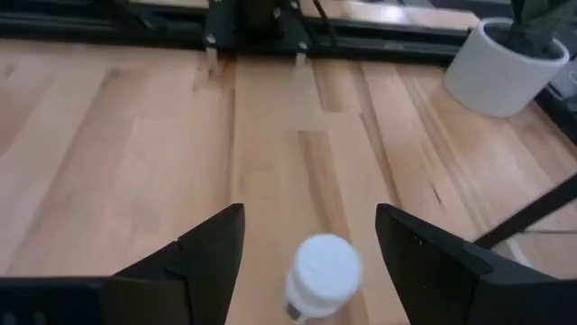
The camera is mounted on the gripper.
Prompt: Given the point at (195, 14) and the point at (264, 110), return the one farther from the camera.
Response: point at (195, 14)

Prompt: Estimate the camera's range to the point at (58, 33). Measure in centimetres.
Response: 32.7

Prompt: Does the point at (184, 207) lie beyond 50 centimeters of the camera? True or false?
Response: False.

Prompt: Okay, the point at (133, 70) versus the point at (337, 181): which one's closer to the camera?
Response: point at (337, 181)

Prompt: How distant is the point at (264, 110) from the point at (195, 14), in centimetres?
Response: 17.8

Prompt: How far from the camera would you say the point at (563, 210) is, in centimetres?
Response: 26.9

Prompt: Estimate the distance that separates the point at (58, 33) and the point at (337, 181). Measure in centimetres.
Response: 35.0

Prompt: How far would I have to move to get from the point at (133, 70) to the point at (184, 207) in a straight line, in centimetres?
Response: 18.6

